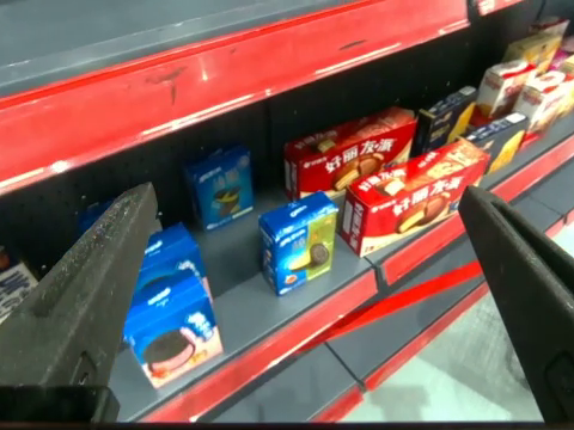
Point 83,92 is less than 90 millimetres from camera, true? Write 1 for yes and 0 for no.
0
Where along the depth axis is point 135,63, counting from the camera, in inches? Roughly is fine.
8 inches
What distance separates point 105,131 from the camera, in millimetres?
209 millimetres
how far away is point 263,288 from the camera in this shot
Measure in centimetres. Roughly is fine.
58 centimetres
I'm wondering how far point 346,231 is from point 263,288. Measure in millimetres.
161 millimetres
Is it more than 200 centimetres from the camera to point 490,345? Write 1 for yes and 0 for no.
0
